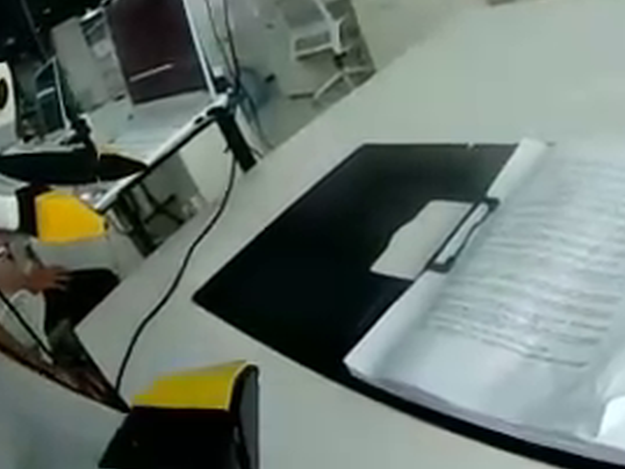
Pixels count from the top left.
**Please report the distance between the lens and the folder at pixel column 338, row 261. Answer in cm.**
47.0 centimeters, roughly.

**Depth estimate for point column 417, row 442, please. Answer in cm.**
Looks like 27.5 centimeters.

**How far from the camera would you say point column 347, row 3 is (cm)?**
It's roughly 312.4 centimeters from the lens.

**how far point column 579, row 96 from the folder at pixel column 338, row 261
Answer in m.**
0.357 meters

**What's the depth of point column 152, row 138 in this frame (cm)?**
70.9 centimeters from the camera.

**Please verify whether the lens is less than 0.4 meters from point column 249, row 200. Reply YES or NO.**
NO

